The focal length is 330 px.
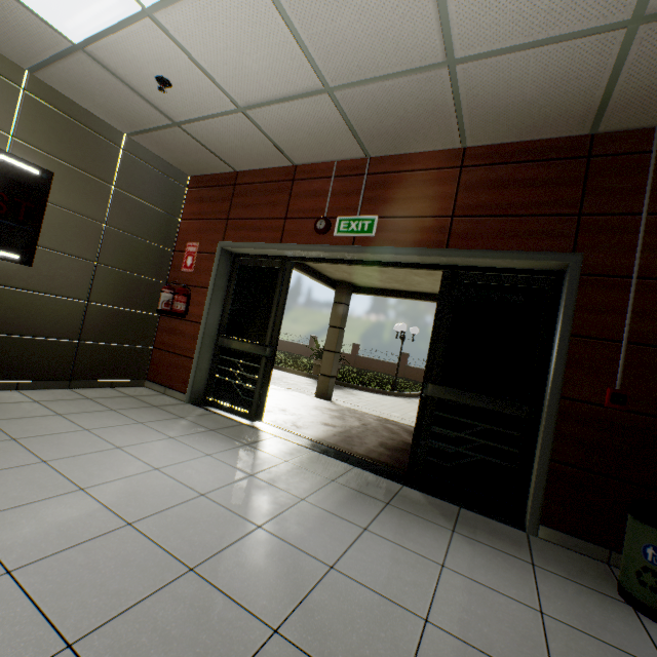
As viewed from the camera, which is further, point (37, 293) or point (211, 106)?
point (37, 293)

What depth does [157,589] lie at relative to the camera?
4.59 ft

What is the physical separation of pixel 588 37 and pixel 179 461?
4.04m

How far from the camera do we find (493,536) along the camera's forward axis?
2432 millimetres

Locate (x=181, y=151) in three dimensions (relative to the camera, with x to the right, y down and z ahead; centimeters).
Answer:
(-195, -235, 436)

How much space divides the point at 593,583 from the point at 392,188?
357 centimetres

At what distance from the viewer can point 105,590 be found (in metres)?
1.35

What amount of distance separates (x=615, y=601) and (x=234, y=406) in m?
3.93

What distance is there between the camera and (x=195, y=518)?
6.38 feet

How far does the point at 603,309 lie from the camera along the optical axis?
2.56 metres

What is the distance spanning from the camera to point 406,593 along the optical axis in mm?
1663

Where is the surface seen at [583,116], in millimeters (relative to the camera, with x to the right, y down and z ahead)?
(1998, -1660, 2572)

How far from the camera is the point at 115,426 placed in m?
3.14

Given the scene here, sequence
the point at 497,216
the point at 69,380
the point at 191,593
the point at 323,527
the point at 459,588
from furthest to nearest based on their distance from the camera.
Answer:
1. the point at 69,380
2. the point at 497,216
3. the point at 323,527
4. the point at 459,588
5. the point at 191,593

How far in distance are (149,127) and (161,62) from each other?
50.6 inches

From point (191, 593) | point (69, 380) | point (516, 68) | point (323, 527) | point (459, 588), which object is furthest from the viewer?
point (69, 380)

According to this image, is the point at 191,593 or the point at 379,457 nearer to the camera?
the point at 191,593

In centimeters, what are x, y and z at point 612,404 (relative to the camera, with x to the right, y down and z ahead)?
(210, 57, 243)

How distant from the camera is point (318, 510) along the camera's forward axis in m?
2.31

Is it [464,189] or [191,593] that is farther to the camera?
[464,189]

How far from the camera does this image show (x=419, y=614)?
155 centimetres

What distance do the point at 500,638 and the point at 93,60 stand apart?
16.7 feet

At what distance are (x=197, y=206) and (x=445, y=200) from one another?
11.8 ft
